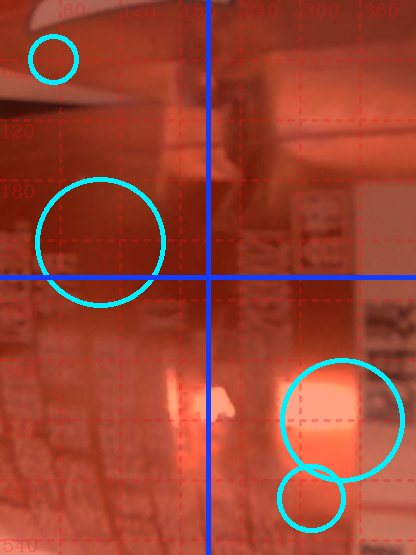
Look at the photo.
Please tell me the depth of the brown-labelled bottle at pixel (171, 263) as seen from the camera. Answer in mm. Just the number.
50
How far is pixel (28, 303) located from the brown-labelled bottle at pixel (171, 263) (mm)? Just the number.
11
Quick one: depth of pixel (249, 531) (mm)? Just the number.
59
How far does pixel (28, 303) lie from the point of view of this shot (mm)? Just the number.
51
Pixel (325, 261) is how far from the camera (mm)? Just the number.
50
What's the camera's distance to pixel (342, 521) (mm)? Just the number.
56
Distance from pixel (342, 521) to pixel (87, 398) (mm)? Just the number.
23
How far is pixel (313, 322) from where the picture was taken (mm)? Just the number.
50
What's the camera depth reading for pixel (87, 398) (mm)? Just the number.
53
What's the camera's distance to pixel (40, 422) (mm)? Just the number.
54
